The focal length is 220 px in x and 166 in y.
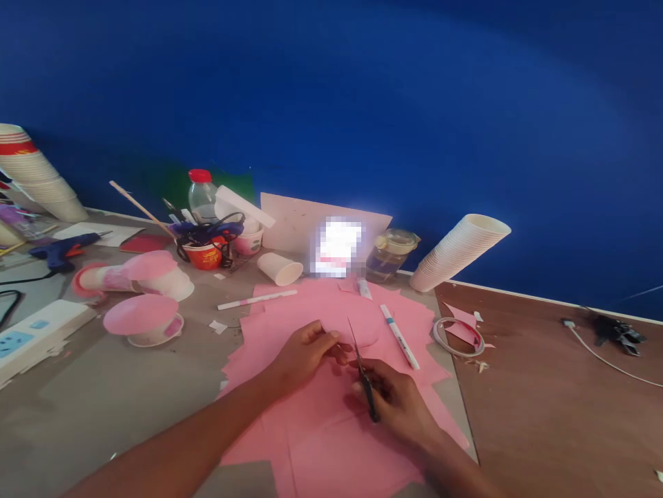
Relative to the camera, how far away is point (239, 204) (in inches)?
15.92

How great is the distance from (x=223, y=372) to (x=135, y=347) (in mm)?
138

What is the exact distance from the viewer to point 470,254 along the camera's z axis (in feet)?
1.229

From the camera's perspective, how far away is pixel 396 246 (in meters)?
0.398

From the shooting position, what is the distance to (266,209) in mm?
456

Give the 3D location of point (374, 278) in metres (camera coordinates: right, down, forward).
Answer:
(0.095, 0.088, 0.493)

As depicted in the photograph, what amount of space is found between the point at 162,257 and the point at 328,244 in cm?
27.7

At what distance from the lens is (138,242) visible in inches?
18.94

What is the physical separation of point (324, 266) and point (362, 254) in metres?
0.083

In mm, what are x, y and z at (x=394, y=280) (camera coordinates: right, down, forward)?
(145, 97, 511)

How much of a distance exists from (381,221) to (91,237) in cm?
61.7

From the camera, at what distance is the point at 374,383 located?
0.295 metres

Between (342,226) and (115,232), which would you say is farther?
(115,232)

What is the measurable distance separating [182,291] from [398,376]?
1.221ft

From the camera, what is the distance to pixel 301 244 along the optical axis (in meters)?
0.506

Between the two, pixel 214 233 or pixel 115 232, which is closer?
pixel 214 233

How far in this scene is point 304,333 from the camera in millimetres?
298

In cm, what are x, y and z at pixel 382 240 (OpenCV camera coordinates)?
(9.1, -2.0, 40.1)

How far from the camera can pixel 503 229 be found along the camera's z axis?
339mm

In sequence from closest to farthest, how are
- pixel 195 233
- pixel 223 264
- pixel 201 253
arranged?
1. pixel 195 233
2. pixel 201 253
3. pixel 223 264

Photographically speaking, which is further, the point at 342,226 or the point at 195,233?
the point at 342,226

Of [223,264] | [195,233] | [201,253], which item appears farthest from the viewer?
[223,264]

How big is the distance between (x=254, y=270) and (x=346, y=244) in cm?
21.1
